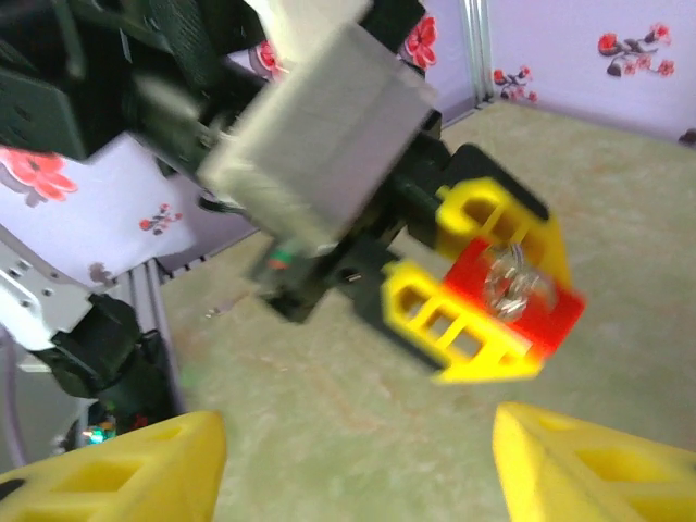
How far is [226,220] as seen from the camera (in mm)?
781

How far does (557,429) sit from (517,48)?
2.787ft

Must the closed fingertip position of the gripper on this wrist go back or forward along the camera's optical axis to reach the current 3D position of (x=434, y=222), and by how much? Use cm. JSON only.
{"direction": "forward", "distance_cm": 5.5}

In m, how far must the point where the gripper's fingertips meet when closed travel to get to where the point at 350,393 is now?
0.348

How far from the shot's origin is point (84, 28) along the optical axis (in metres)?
0.158

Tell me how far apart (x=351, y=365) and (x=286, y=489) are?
0.134m

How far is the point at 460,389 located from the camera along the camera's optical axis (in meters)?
0.394

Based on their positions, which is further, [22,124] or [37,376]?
[37,376]

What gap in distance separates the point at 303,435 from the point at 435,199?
0.334 m

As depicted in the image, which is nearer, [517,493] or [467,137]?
[517,493]

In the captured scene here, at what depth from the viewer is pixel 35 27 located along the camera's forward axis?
172 millimetres

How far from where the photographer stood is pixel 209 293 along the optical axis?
2.054 feet

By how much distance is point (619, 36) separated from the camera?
597 mm

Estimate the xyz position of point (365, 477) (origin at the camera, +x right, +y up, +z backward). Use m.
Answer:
(0.013, -0.185, -0.360)

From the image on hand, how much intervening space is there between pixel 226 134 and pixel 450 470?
31.2cm

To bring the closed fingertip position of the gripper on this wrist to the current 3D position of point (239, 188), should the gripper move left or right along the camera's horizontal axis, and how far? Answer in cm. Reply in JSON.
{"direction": "left", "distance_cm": 2.3}

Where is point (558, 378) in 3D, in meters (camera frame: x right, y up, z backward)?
(0.185, -0.104, -0.374)

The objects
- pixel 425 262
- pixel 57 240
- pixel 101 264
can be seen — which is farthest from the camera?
pixel 101 264

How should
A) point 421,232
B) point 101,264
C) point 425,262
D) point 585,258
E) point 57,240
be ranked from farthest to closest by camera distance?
point 101,264 > point 57,240 > point 425,262 > point 585,258 > point 421,232

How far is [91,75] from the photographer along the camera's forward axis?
0.554 feet

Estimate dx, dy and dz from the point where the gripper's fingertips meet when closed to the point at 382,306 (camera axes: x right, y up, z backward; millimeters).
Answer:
(8, 22, -45)

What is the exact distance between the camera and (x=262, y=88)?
168 mm

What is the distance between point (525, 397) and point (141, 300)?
566mm

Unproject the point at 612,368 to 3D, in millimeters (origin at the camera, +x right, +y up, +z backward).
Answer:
(229, -93, -367)

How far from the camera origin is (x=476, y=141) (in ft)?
2.363

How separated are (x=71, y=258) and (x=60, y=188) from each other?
0.121 meters

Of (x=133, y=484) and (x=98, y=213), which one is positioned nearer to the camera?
(x=133, y=484)
